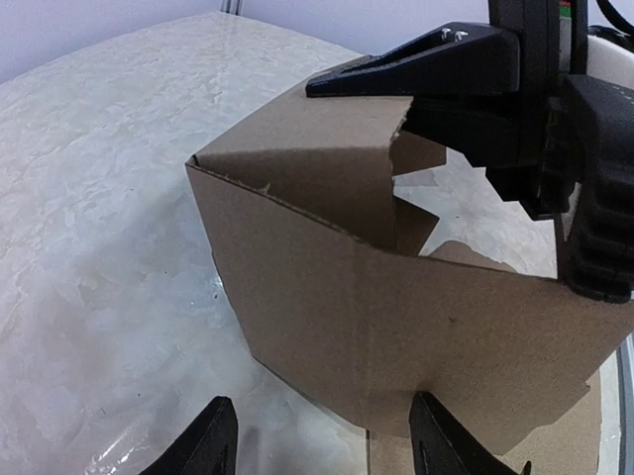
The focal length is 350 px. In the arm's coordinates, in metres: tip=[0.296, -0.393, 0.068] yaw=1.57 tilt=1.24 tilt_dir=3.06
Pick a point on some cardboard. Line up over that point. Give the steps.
Cardboard: at (364, 322)
Going straight down, the gripper lands at: (293, 445)
Offset right in the picture ≈ 0.007 m
Offset up in the picture ≈ 0.017 m
Picture right, in the arm's axes = (cos(yaw), sin(yaw)) = (cos(1.57), sin(1.57)) = (0.001, 1.000)
Picture up, in the arm's axes = (-sin(yaw), cos(yaw)) = (-1.000, 0.001)
Move = offset right × picture right + offset up × picture up = 0.007 × (0.001, 1.000) + 0.017 × (-1.000, 0.001) = (-0.017, 0.007) m
New position = tip + move = (0.296, -0.393) + (-0.017, 0.007) = (0.279, -0.386) m
Distance to move = √((-0.017)² + 0.007²) = 0.018 m
Lined up before moving (within 0.02 m)? 0.018 < 0.02, so yes
